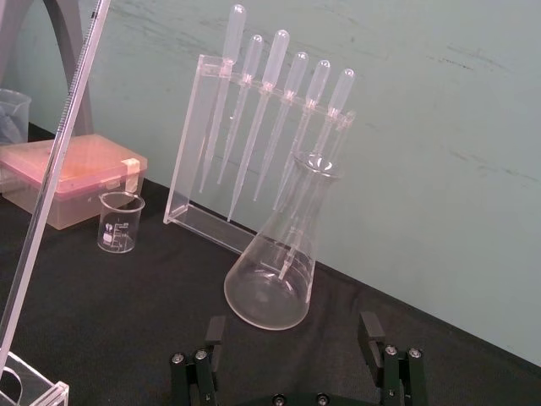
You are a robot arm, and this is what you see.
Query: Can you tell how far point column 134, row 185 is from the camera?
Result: The distance between the lens and point column 134, row 185 is 39.0 centimetres.
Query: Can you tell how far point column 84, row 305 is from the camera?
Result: The distance between the lens and point column 84, row 305 is 26.0 centimetres.
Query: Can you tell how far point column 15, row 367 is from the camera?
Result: The distance between the lens and point column 15, row 367 is 20.1 centimetres.
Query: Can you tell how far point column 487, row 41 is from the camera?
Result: The distance between the lens and point column 487, row 41 is 49.8 centimetres.
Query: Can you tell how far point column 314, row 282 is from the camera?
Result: The distance between the lens and point column 314, row 282 is 37.9 centimetres.
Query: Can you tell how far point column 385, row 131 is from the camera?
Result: The distance between the lens and point column 385, row 131 is 58.4 centimetres.
